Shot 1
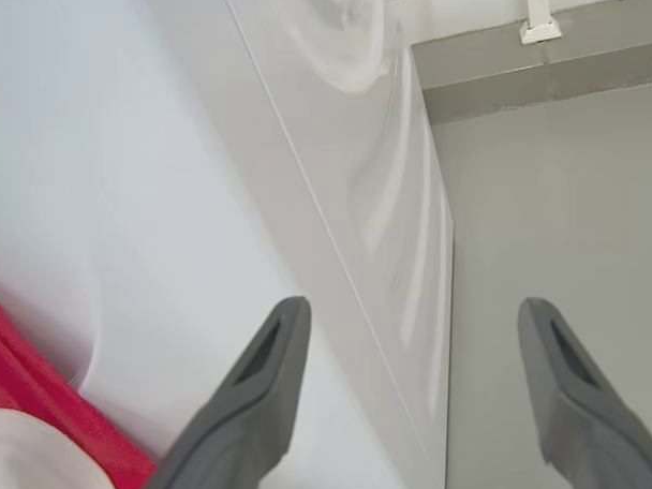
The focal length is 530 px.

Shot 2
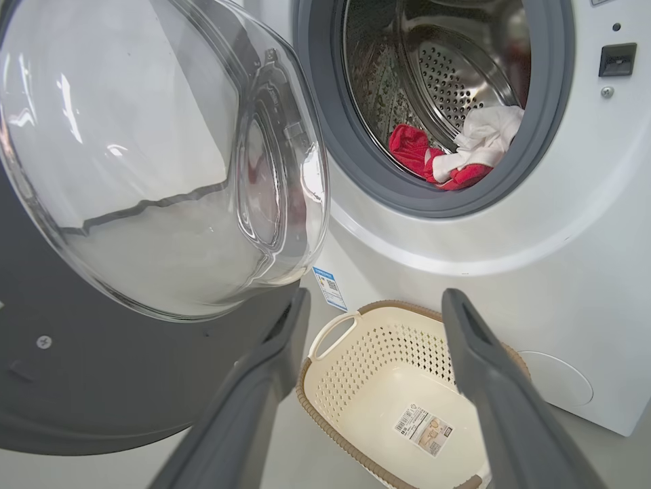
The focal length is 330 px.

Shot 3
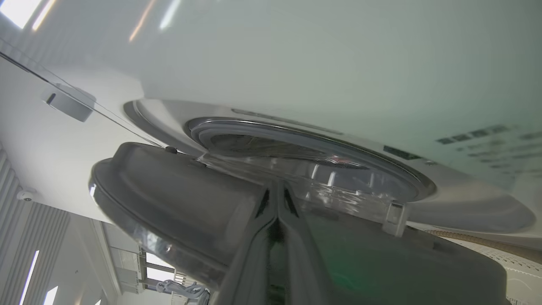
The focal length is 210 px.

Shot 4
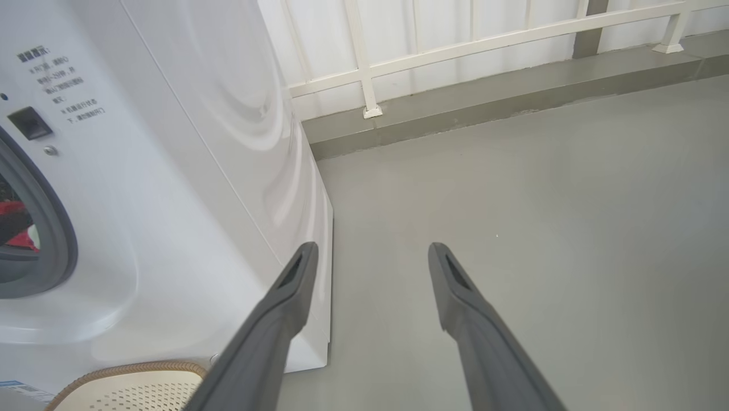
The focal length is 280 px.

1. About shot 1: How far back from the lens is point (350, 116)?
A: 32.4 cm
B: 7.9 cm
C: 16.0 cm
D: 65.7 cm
A
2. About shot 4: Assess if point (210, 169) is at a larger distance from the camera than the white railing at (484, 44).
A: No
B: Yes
A
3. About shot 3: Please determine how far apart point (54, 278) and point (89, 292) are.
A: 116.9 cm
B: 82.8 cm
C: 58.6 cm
B
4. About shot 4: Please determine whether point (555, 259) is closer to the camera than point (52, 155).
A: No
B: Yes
A
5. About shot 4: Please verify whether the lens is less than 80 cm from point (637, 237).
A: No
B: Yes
B
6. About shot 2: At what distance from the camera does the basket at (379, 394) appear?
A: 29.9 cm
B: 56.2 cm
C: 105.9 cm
B
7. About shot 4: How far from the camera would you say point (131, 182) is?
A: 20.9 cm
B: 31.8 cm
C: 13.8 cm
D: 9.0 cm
A
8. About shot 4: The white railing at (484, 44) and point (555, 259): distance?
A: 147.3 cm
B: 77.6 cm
B
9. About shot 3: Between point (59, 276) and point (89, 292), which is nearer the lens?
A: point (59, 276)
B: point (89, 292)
A
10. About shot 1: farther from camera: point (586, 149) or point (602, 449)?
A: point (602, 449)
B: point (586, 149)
B
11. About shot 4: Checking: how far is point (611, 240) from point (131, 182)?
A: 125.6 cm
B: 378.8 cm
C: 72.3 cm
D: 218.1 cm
C
